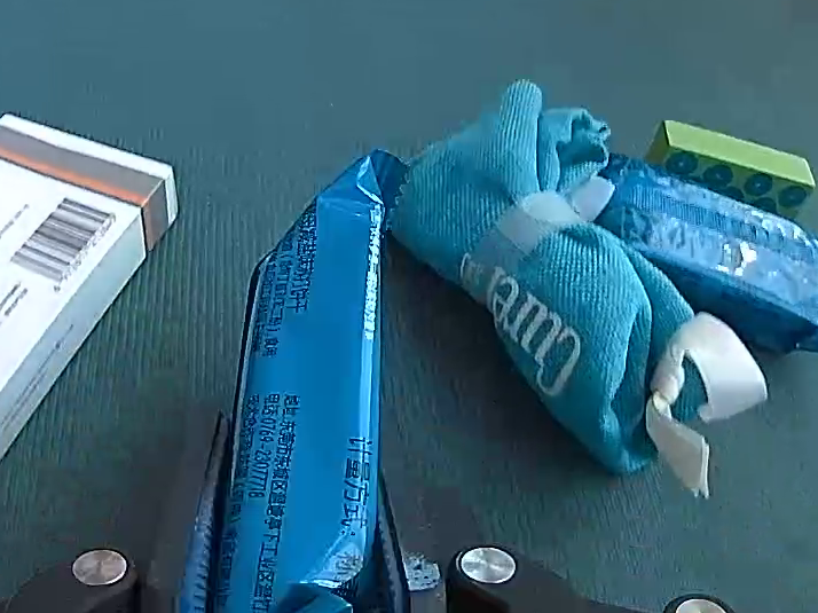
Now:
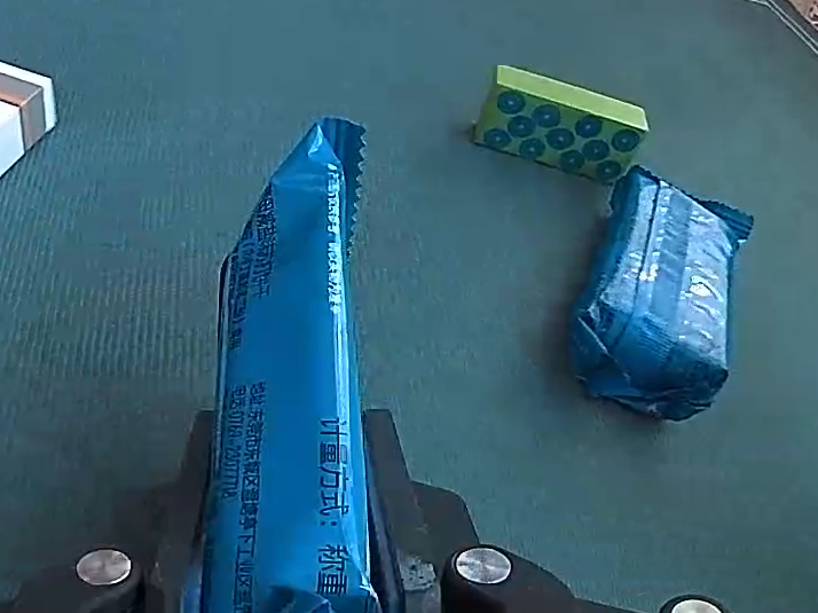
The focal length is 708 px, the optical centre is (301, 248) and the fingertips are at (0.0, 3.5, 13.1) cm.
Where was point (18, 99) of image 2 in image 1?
[136, 195]
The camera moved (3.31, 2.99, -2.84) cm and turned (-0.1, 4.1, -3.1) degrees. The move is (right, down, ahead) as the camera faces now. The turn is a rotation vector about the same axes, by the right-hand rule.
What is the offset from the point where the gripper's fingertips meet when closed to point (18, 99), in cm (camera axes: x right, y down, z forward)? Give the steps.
In image 1: (136, 195)
Lens distortion: too large to triangulate
Estimated depth ≈ 20.8 cm
Right of the camera ≈ -9.0 cm
Down from the camera ≈ -4.7 cm
Offset = (right, down, depth) − fingertips = (-9.0, -4.7, 20.8) − (0.0, 3.5, 13.1) = (-9.0, -8.2, 7.7) cm
Is that point where the fingertips would close? no
